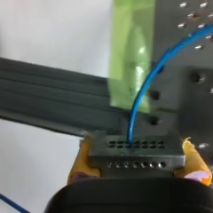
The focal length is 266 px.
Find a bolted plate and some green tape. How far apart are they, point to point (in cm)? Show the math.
Bolted plate: at (210, 106), depth ≈ 27.1 cm
Green tape: at (131, 53), depth ≈ 29.6 cm
Difference in the image plane ≈ 9.9 cm
Depth difference = 29.6 - 27.1 = 2.5 cm
Total distance = √(difference in the image plane² + depth difference²) = √(9.9² + 2.5²) = 10.2 cm
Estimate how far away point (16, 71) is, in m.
0.39
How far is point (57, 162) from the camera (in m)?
0.38
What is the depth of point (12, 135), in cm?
40.8
